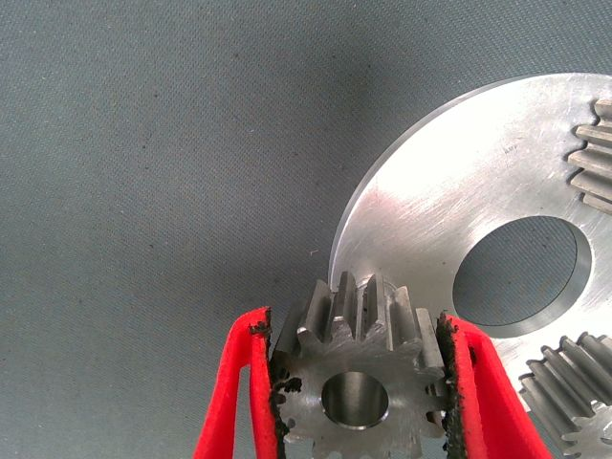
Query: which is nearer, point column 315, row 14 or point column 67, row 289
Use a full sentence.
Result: The nearer to the camera, of point column 315, row 14 and point column 67, row 289, is point column 315, row 14.
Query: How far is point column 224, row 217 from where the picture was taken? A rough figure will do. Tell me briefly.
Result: Point column 224, row 217 is at a depth of 0.13 m.
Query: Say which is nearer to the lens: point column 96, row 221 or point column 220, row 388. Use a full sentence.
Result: Depth-wise, of point column 96, row 221 and point column 220, row 388, the nearer is point column 220, row 388.
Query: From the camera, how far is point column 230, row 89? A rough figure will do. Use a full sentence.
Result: The camera sees point column 230, row 89 at a depth of 0.11 m.
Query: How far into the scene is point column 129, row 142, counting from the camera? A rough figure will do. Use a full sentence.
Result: Point column 129, row 142 has a depth from the camera of 0.12 m.
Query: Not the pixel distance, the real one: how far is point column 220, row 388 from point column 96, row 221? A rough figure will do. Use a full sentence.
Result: Taking depth into account, point column 220, row 388 and point column 96, row 221 are 0.08 m apart.
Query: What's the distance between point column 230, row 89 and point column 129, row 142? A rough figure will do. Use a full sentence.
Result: Measured in 3D, the distance from point column 230, row 89 to point column 129, row 142 is 0.04 m.
